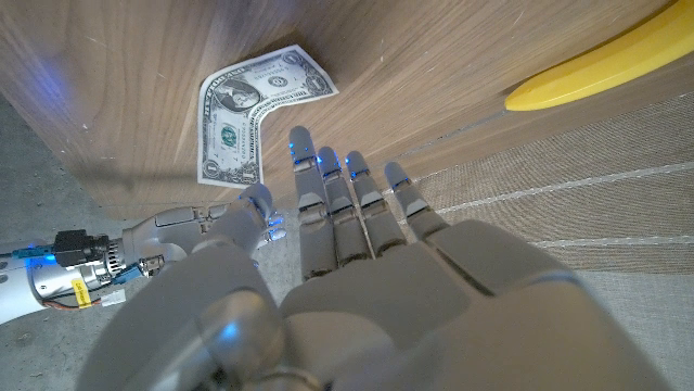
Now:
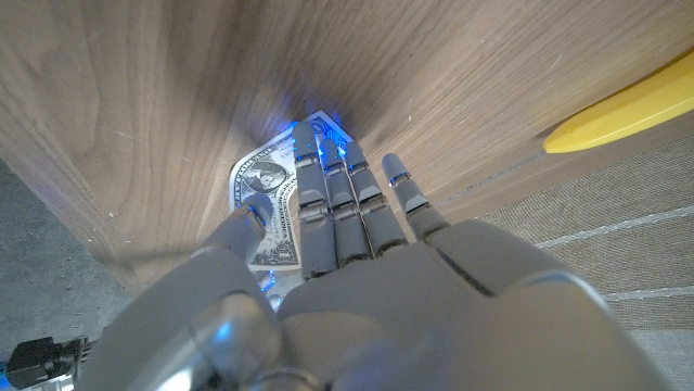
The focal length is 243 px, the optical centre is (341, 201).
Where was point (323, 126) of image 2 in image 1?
[299, 59]
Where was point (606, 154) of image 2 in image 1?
[563, 118]
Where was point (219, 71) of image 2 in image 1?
out of view
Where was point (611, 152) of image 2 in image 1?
[567, 116]
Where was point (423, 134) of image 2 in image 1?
[395, 77]
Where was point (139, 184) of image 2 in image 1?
[113, 96]
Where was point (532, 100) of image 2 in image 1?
[497, 55]
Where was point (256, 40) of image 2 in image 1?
out of view
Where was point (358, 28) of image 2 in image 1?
out of view
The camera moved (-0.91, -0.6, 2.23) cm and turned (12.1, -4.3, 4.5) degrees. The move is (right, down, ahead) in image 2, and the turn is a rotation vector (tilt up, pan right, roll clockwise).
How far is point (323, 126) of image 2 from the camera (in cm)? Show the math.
In image 1: (299, 59)
Lens distortion: small, but non-square pixels can throw off triangulation
Depth ≈ 14.6 cm
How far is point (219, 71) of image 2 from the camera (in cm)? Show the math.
In image 1: out of view, so can't triangulate
Depth ≈ 10.7 cm
